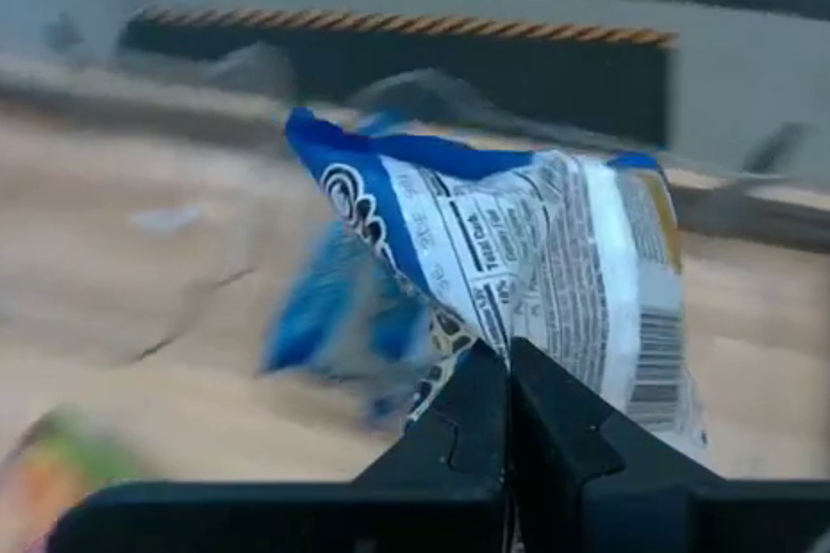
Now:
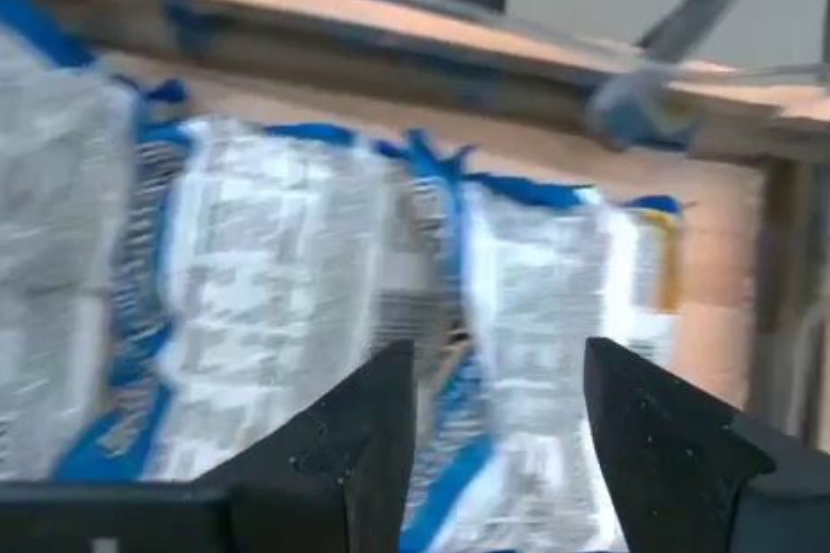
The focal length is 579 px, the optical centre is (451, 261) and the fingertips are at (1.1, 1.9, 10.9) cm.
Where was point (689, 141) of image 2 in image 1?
[775, 235]
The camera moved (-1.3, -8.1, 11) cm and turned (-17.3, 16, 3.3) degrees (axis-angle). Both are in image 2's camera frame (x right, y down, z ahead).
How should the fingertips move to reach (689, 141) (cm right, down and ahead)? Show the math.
In image 1: (775, 235)
Lens distortion: small
Corrected for the turn = (775, 235) rotated by (17.3, -16, -3.3) degrees = (593, 50)
Disparity in x = 593 - 689 = -96 px
Pixels from centre = 593 - 451 = 142 px
Depth = (focal length * move right - pixels from centre * move ahead) / disparity = (579 * (-1.3) - 142 * 11) / (-96) = (-752.7 - 1562) / (-96) = -2314.7 / (-96) = 24.1 cm
Right of the camera = (x - centre x) * depth / focal length = (689 - 451) * 24.1 / 579 = 9.9 cm
Down from the camera = (y - centre y) * depth / focal length = (141 - 261) * 24.1 / 579 = -5.0 cm
From the fingertips = (right, down, depth) - fingertips = (9.9, -5.0, 24.1) - (1.1, 1.9, 10.9) = (8.8, -6.9, 13.2) cm
Is that point where the fingertips would close? no
